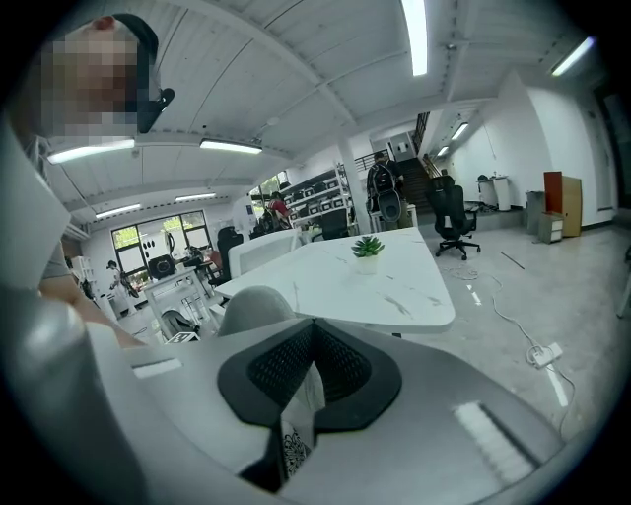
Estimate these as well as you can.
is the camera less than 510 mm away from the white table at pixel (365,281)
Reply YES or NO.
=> YES
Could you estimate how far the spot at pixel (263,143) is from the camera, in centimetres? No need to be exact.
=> around 285 cm
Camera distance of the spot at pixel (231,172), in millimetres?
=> around 3684 mm
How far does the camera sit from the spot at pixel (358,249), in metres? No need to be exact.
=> around 0.34 m
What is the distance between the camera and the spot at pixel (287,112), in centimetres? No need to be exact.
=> around 208 cm
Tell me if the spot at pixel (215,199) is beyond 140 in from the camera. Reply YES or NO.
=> YES
